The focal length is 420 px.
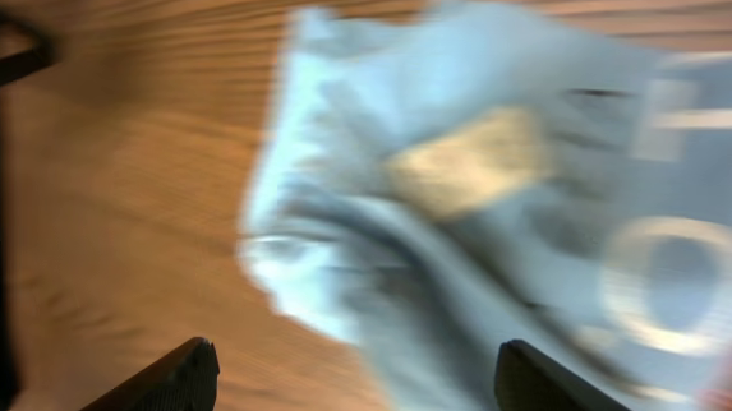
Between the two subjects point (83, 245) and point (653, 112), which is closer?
point (653, 112)

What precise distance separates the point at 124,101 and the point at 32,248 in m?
0.178

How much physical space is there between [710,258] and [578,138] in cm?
6.9

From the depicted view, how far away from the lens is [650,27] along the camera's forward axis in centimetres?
16.2

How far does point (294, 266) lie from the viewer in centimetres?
24.1

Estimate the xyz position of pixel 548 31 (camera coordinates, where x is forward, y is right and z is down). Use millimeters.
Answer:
(175, 76, -73)

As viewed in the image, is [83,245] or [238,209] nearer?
[238,209]

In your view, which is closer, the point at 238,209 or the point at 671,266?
the point at 671,266

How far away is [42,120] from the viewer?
1.021 ft

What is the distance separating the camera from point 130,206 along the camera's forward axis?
29.0 cm

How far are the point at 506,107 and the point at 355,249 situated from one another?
104mm

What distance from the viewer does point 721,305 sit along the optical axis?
0.167 metres

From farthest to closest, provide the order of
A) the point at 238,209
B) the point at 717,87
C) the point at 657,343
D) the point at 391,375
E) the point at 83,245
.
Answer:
the point at 83,245 → the point at 238,209 → the point at 391,375 → the point at 657,343 → the point at 717,87

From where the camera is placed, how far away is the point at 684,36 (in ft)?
0.519

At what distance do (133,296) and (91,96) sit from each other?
0.148 meters

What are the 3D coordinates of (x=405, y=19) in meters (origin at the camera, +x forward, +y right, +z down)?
(0.196, 0.019, -0.088)

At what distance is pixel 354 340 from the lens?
23.5cm

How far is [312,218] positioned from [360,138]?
54 millimetres

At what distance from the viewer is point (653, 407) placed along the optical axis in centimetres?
18.3

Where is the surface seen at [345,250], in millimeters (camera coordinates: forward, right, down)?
(229, -11, 25)

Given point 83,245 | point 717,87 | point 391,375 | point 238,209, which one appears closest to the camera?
point 717,87

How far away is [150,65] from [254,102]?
85mm

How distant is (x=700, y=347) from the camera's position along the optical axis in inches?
6.79
